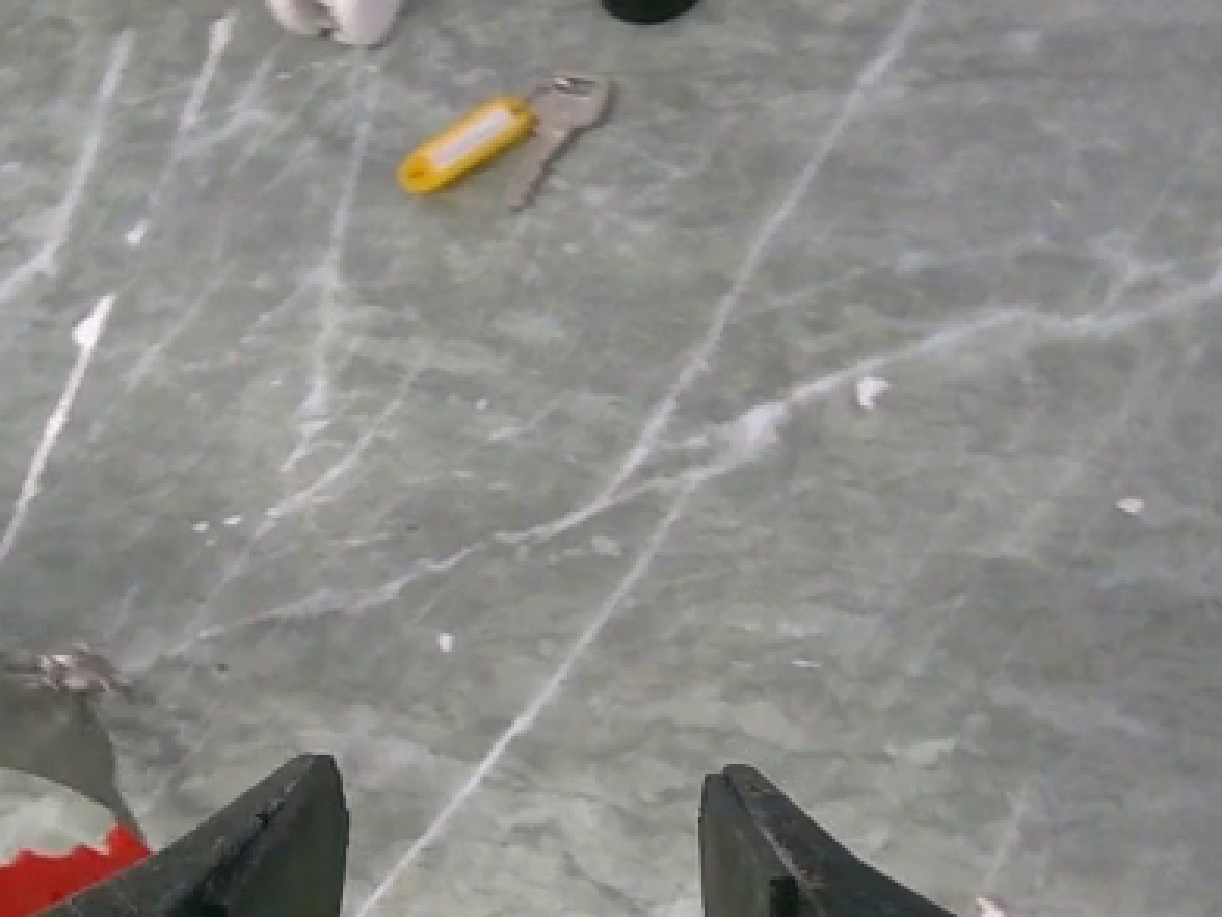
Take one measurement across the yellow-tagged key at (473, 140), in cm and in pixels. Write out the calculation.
Actual size ≈ 4.9 cm
Edge pixels: (402, 188), (529, 103)
Size in the image = sqrt((529 - 402)^2 + (188 - 103)^2) = 153 px
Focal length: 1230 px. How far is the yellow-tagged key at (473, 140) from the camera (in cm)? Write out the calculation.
Depth = focal length * actual size / size in the image = 1230 * 4.9 / 153 = 39.4 cm
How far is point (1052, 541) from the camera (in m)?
0.33
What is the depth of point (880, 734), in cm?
32.2
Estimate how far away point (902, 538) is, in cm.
33.4
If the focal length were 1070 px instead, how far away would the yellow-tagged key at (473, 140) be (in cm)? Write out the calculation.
Depth = focal length * actual size / size in the image = 1070 * 4.9 / 153 = 34.3 cm
